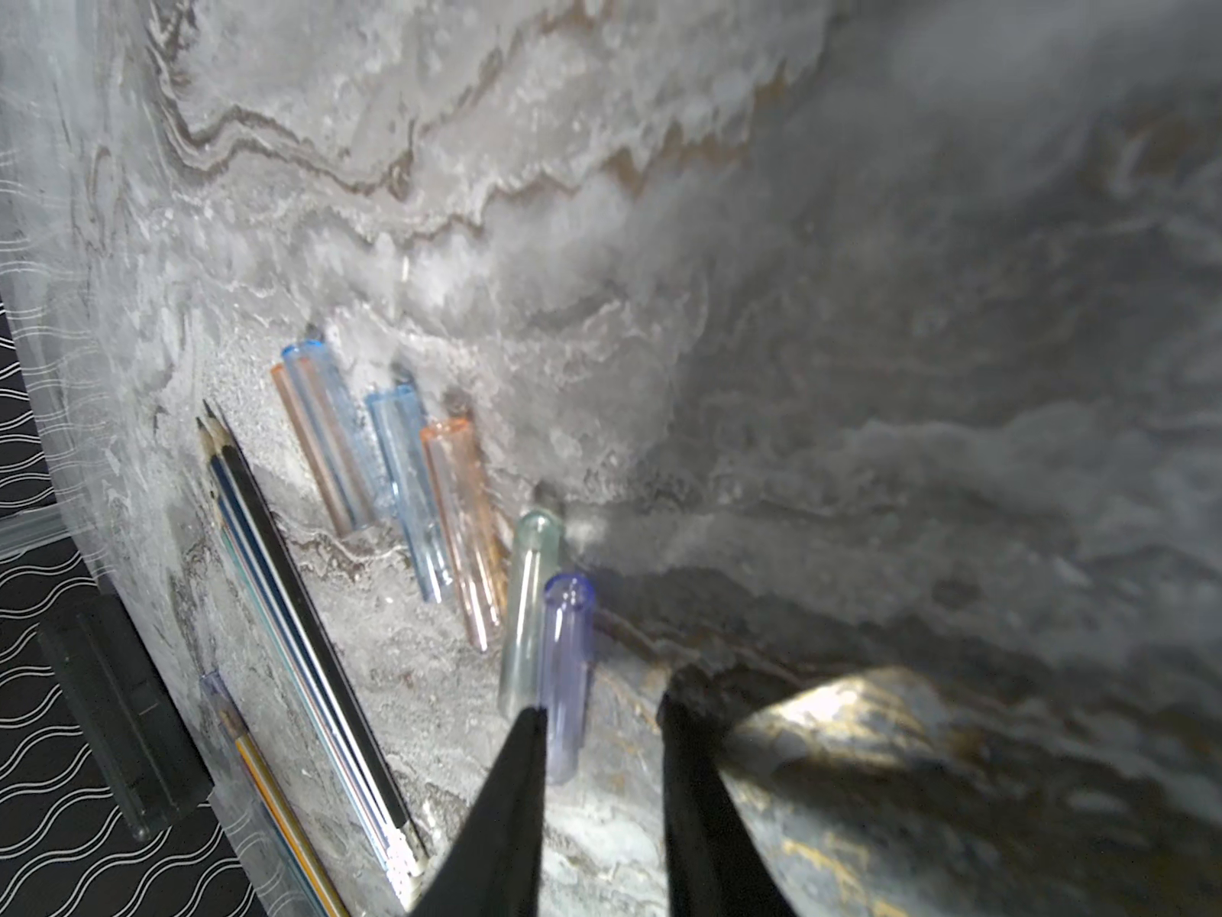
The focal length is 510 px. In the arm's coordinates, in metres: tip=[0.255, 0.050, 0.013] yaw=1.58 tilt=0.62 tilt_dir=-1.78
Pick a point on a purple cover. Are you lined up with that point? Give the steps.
Purple cover: at (567, 675)
Where the gripper would land if lowered straight down: (639, 711)
Gap right in the image: about -0.017 m
Gap up in the image: about 0.001 m
Image right, in the arm's axes = (cos(yaw), sin(yaw)) = (cos(1.58), sin(1.58)) = (-0.009, 1.000)
Image up, in the arm's axes = (-sin(yaw), cos(yaw)) = (-1.000, -0.009)
Move = gap right * image right + gap up * image up = -0.017 * (-0.009, 1.000) + 0.001 * (-1.000, -0.009) = (-0.001, -0.017) m
Goal = tip + move = (0.255, 0.050) + (-0.001, -0.017) = (0.254, 0.033) m
Distance to move = sqrt((-0.001)^2 + (-0.017)^2) = 0.017 m
Lined up (within 0.02 m)? 0.017 < 0.02, so yes
